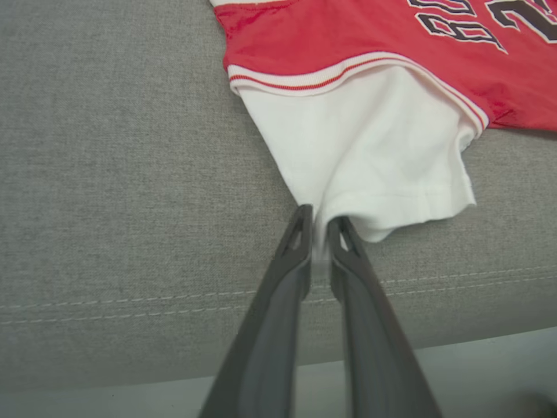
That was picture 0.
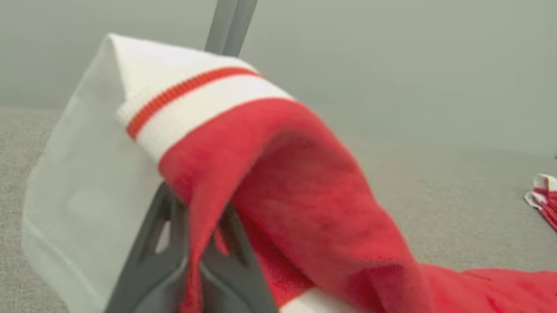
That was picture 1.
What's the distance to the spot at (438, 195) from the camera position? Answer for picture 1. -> About 46.1 centimetres.
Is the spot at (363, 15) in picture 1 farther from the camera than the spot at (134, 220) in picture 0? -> Yes.
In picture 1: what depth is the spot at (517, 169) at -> About 58.9 centimetres.
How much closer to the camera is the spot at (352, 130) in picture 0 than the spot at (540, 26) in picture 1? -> 82.6 centimetres.
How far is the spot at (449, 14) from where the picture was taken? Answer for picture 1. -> About 85.7 centimetres.
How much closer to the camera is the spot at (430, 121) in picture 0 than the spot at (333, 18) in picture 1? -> 63.6 centimetres.
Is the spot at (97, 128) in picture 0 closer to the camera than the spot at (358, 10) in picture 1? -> Yes.
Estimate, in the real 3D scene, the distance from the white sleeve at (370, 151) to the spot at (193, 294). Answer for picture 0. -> About 10.3 centimetres.
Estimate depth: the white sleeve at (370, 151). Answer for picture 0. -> About 11.9 centimetres.
